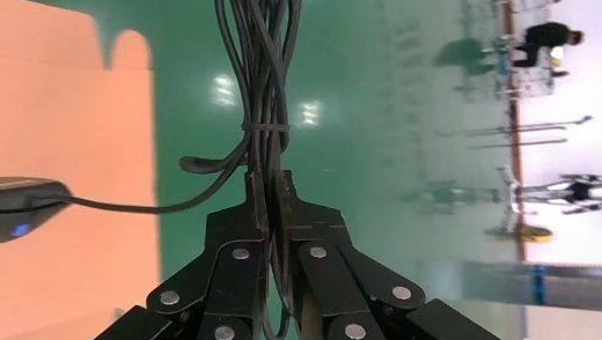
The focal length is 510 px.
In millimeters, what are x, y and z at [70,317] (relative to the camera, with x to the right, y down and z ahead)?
(-206, 132, 424)

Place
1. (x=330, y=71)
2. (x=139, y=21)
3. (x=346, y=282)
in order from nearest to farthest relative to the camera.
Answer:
(x=346, y=282) < (x=139, y=21) < (x=330, y=71)

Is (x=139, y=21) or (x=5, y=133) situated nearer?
(x=5, y=133)

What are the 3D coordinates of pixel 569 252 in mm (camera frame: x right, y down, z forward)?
(1906, 600, 3858)

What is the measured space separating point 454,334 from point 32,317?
1.336 ft

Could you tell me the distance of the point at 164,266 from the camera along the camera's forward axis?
1.732 ft

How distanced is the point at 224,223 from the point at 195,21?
59.8 cm

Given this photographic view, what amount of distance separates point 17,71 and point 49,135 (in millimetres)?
60

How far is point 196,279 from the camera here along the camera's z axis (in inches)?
4.21

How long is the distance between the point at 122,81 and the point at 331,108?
662mm

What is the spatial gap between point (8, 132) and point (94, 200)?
10.0cm

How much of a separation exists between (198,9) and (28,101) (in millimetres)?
335

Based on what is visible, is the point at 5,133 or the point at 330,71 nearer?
the point at 5,133

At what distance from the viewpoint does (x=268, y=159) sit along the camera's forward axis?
149 mm

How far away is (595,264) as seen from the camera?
12.473 feet

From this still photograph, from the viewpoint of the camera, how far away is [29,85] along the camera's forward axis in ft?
1.341

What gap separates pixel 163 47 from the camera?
0.614 meters

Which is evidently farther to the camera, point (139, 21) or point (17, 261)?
point (139, 21)

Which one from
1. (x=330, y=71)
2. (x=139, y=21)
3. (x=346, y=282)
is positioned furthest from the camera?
(x=330, y=71)

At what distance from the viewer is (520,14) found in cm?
397.2

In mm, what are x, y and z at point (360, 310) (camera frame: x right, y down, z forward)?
(11, 26, 96)

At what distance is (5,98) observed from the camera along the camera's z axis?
38.8cm

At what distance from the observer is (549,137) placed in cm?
391.1
